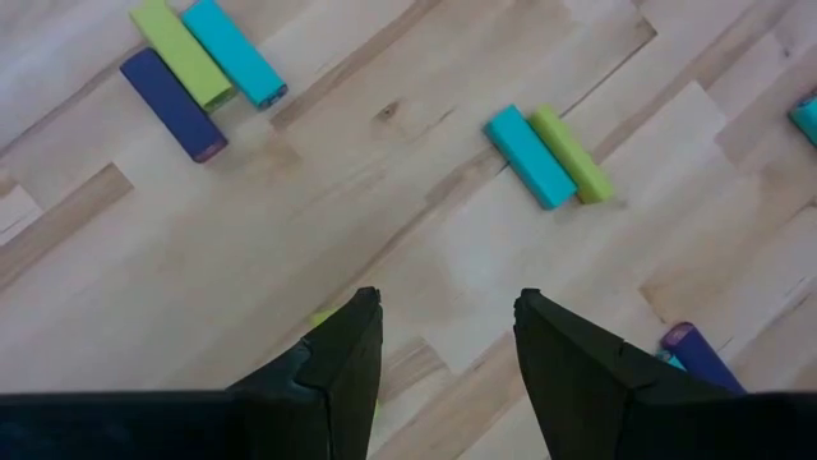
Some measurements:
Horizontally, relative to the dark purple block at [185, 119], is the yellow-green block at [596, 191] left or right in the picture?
right
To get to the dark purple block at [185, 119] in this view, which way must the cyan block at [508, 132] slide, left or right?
left
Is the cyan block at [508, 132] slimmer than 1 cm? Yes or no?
No
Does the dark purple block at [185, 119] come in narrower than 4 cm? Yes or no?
Yes
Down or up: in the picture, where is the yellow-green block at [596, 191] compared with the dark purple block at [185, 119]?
down
